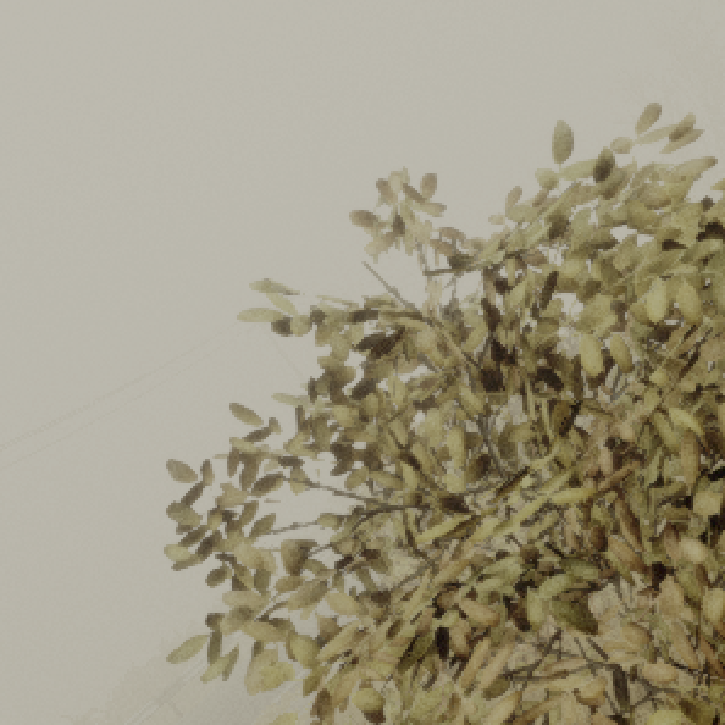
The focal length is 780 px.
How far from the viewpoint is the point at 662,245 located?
219 cm

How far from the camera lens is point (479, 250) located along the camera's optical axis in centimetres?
298

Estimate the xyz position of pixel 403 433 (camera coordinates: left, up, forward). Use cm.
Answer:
(-19, -28, 317)

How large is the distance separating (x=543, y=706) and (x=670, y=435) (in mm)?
792

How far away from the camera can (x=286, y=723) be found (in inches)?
92.7

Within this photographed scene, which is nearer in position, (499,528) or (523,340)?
(499,528)

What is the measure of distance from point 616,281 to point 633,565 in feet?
2.81

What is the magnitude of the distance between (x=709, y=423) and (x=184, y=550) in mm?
1968

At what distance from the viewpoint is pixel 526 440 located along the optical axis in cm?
289

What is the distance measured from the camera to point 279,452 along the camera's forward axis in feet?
12.4

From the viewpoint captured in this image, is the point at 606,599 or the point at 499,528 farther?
the point at 606,599

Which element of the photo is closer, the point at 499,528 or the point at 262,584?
the point at 499,528

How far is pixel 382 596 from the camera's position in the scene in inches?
134

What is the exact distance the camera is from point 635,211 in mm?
2289

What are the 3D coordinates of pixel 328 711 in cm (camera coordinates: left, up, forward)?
(8, -98, 227)

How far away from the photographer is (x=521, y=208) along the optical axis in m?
2.54

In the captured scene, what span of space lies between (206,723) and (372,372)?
667 inches

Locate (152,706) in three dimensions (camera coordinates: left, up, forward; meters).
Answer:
(5.32, -9.06, 22.02)

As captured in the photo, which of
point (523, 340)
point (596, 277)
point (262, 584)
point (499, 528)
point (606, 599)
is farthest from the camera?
point (606, 599)

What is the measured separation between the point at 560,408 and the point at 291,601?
1150mm

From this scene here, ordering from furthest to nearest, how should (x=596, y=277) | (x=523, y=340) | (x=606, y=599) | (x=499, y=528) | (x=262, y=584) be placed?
(x=606, y=599), (x=262, y=584), (x=523, y=340), (x=596, y=277), (x=499, y=528)
